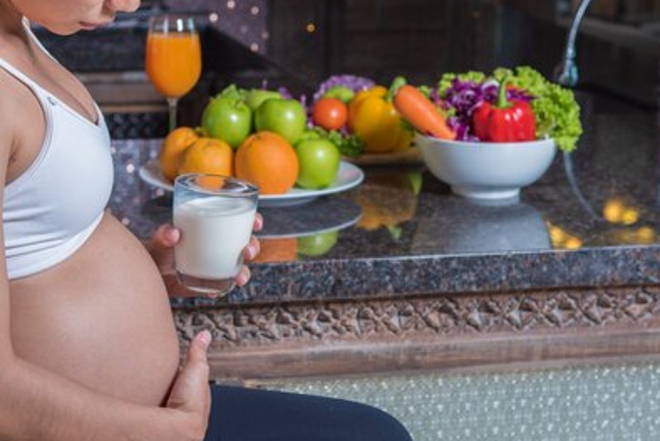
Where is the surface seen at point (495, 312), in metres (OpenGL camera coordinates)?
(0.23, -0.13, -2.18)

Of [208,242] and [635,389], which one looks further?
[635,389]

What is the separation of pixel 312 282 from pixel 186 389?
0.45 metres

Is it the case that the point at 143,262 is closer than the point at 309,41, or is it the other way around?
the point at 143,262

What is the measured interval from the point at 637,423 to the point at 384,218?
1.52 feet

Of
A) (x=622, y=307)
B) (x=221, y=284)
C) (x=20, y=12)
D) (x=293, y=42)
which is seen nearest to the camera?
(x=20, y=12)

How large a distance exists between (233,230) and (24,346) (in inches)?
13.6

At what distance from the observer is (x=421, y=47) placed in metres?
4.03

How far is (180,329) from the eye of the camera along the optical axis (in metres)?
2.09

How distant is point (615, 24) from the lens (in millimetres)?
7794

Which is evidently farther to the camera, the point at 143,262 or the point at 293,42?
the point at 293,42

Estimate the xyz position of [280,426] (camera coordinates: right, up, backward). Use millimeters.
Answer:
(-56, -234, -1811)

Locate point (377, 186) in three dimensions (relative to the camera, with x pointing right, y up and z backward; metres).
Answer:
(0.08, 0.05, -2.52)

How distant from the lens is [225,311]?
2096 mm

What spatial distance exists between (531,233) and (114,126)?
2.13 metres

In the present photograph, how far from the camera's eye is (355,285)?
208 centimetres

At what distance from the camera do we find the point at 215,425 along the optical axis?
5.89 ft

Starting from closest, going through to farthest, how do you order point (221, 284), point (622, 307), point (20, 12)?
point (20, 12)
point (221, 284)
point (622, 307)

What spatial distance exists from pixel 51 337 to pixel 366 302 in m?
0.65

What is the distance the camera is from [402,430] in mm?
1906

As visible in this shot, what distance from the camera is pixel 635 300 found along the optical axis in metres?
2.21

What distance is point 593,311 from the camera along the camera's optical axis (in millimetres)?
2204

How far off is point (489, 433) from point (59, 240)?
881mm
